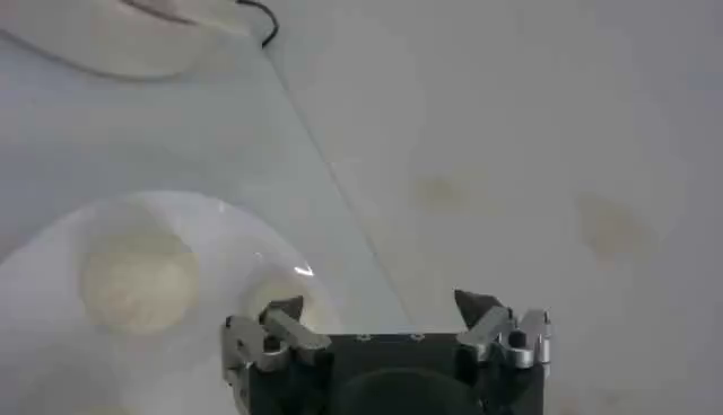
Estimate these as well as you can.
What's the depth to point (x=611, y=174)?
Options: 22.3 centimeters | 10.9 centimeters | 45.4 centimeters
45.4 centimeters
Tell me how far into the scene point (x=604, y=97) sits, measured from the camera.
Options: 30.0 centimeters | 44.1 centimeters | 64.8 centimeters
44.1 centimeters
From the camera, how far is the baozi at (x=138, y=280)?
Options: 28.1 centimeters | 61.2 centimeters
28.1 centimeters
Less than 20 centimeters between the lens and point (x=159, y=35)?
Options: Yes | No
No
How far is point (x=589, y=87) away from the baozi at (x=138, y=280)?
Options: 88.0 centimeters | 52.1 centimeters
52.1 centimeters
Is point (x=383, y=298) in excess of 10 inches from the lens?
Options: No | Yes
Yes
